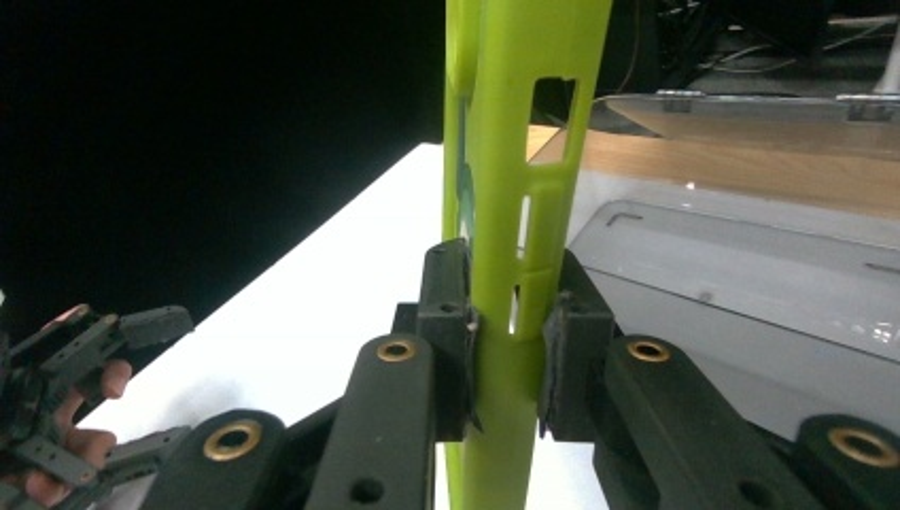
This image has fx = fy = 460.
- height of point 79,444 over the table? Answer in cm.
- Around 9.8 centimetres
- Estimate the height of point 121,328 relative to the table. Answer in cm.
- Around 11.1 centimetres
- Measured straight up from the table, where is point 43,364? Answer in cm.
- Around 12.5 centimetres
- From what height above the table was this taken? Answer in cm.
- Around 26.7 centimetres
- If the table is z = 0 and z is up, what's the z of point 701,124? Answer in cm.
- Around 7.4 centimetres
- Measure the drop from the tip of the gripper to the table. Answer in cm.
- Around 19.0 centimetres
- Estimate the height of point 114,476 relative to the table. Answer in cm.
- Around 9.3 centimetres
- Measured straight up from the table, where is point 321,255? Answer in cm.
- Around 0.0 centimetres
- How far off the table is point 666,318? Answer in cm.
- Around 0.0 centimetres
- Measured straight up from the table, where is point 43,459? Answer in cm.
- Around 11.3 centimetres
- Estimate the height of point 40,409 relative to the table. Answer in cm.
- Around 11.5 centimetres
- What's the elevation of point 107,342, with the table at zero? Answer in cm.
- Around 10.8 centimetres
